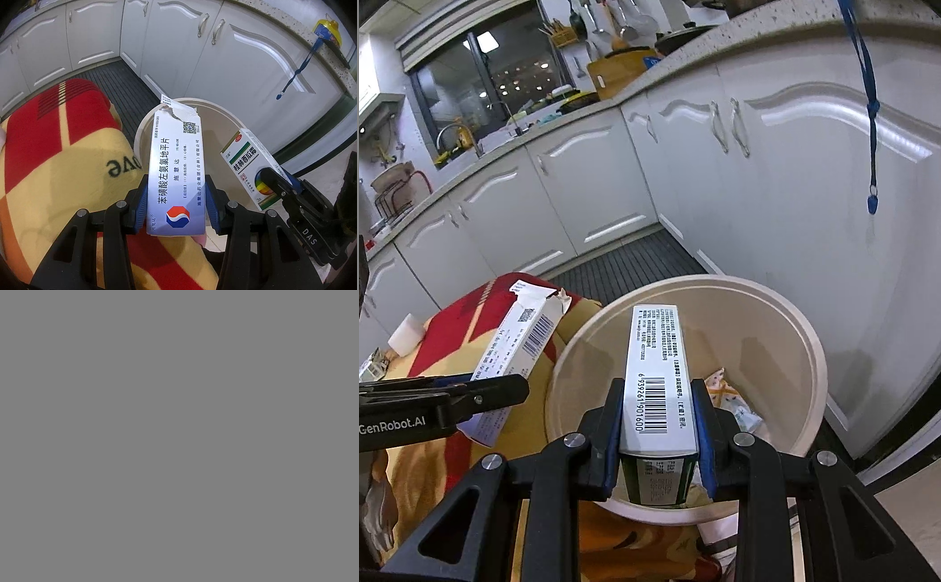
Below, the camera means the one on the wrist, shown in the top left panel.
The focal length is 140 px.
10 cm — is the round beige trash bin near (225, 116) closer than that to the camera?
No
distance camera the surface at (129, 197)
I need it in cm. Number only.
8.6
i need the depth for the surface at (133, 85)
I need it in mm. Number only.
914
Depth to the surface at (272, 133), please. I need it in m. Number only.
0.366
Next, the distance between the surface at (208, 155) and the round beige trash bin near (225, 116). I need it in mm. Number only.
157
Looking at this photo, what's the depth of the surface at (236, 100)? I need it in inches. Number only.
16.8
